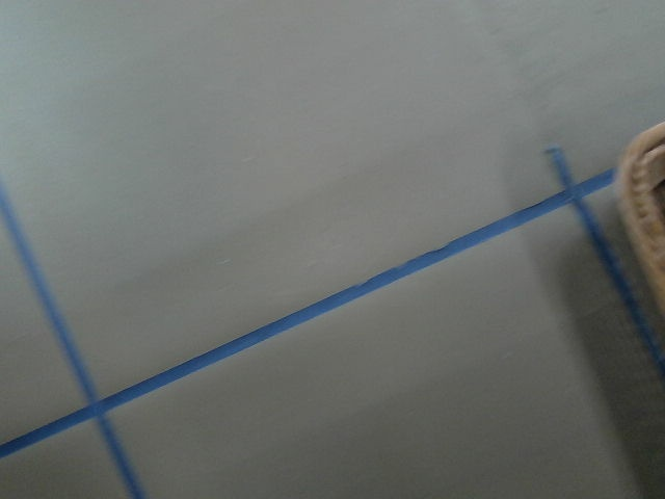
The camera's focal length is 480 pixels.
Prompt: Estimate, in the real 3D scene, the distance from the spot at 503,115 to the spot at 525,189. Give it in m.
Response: That's roughly 0.056 metres.

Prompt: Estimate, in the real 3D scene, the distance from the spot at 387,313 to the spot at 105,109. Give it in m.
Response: That's roughly 0.272 metres.

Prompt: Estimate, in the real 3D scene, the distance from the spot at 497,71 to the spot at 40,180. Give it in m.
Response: That's roughly 0.364 metres.

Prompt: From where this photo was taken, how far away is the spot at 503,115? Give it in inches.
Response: Somewhere near 13.8 inches.

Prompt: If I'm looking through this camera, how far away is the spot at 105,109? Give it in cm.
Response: 38.3 centimetres.

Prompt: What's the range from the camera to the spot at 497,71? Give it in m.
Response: Approximately 0.351 metres.

